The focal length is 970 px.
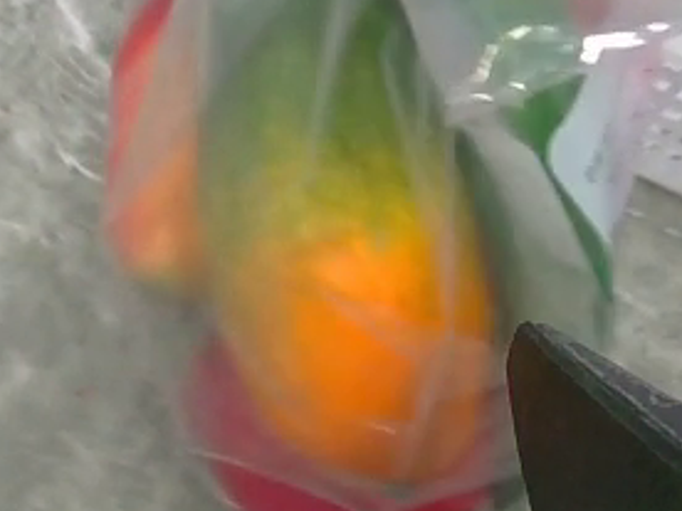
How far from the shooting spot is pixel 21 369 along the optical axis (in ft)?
1.080

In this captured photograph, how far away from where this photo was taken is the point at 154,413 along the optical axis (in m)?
0.330

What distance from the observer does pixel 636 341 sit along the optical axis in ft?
1.239

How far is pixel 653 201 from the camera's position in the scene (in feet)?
1.361

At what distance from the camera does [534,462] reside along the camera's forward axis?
0.141 m

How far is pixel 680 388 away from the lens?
370 millimetres

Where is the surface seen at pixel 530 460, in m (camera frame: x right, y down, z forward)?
(0.027, 0.030, 0.144)

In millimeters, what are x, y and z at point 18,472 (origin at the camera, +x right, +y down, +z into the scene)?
(-106, 71, 311)

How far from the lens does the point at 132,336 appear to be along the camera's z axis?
0.343 meters

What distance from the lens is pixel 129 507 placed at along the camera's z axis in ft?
1.024

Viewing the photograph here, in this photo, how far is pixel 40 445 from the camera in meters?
0.317

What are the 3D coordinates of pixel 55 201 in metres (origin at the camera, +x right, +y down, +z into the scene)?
(-0.110, -0.021, 0.366)
